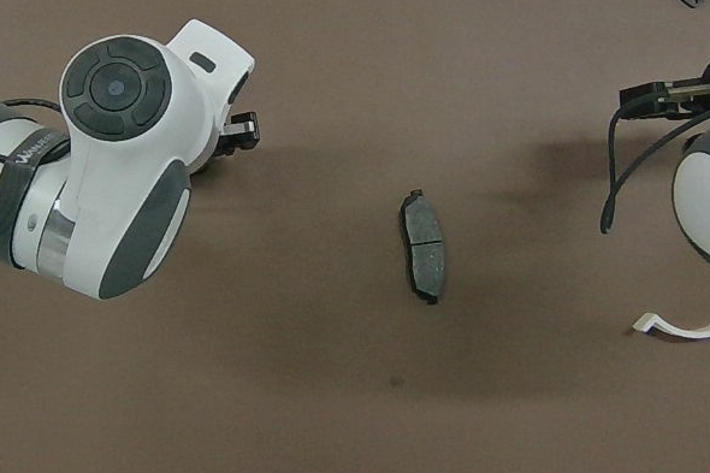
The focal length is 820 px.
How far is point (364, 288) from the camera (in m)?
0.861
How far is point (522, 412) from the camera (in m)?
0.849
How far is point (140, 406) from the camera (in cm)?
84.7
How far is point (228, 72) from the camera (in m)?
0.666
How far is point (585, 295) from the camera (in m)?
0.859
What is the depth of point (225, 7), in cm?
90.1
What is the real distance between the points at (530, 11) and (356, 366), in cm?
42.6
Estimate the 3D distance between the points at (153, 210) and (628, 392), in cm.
58.4
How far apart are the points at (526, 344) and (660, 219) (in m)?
0.197
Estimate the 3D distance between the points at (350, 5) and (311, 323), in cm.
34.3
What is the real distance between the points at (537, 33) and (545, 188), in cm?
16.9
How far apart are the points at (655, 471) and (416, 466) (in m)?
0.243
